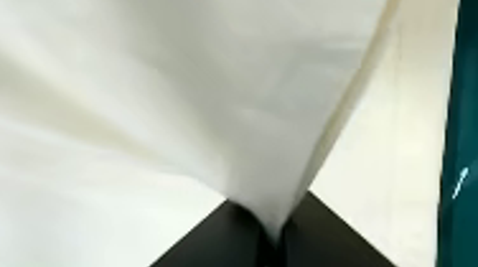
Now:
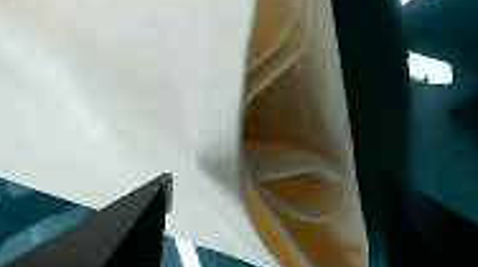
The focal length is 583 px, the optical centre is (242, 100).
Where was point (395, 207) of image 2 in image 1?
on the gripper
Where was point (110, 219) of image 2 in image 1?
on the gripper
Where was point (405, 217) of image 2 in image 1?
on the gripper
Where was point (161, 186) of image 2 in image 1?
on the gripper
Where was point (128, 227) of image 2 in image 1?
on the gripper
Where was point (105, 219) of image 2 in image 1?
on the gripper
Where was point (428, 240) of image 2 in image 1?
on the gripper
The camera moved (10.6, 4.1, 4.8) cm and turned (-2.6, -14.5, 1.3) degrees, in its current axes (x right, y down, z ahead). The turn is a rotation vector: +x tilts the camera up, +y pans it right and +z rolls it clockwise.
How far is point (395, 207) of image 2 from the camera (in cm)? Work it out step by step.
In image 1: it moves with the camera, so can't triangulate
Estimated depth ~ 14.4 cm
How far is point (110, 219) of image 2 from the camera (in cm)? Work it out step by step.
In image 1: it moves with the camera, so can't triangulate
Estimated depth ~ 13.3 cm
